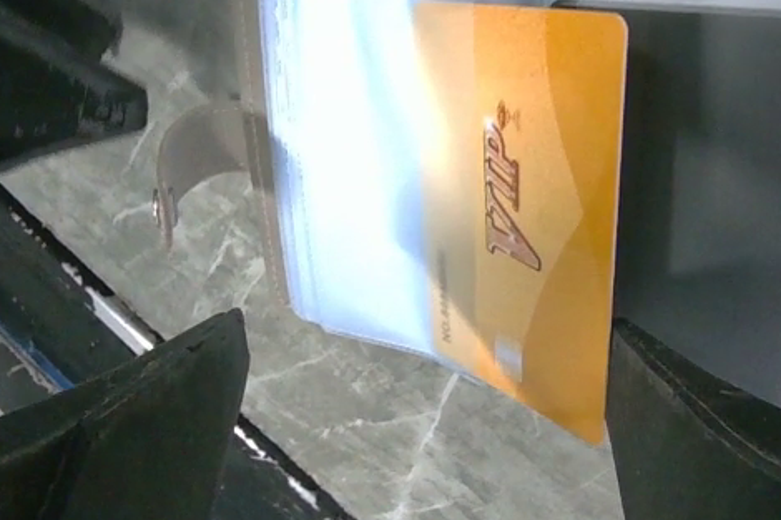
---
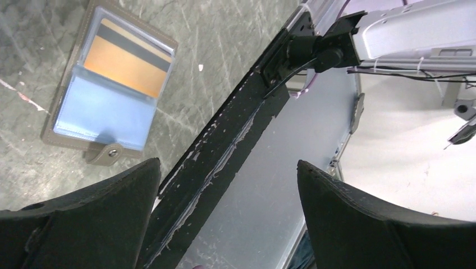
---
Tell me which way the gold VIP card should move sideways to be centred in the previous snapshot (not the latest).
Left
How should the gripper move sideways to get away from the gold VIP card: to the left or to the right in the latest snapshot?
Right
